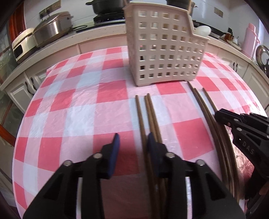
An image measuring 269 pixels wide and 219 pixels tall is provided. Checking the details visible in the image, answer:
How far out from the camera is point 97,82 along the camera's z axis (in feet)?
0.68

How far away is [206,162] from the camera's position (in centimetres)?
10.2

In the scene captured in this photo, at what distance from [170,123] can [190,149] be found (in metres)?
0.05

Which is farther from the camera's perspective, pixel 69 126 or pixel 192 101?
pixel 192 101

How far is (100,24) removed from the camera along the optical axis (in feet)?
1.19

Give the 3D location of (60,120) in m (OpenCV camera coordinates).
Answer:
(-0.130, 0.017, 0.150)

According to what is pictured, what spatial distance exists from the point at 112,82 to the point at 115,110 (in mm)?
72

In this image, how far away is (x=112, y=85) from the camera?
19.9cm

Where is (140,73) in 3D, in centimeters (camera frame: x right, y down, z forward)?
(1.0, -6.3, 16.7)

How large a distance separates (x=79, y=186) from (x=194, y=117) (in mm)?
191

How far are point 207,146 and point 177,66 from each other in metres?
0.15

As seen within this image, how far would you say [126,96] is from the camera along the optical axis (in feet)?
0.58

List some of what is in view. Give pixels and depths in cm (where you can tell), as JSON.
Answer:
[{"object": "cream perforated utensil basket", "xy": [165, 48], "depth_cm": 13.7}, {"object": "pink flask", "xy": [250, 38]}, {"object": "rice cooker", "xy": [52, 28]}]

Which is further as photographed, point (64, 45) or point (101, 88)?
point (64, 45)

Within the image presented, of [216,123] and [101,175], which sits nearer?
[101,175]

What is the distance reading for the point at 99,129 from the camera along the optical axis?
14.0 cm

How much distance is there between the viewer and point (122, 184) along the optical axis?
9.6 cm

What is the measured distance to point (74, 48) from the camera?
31.4 centimetres
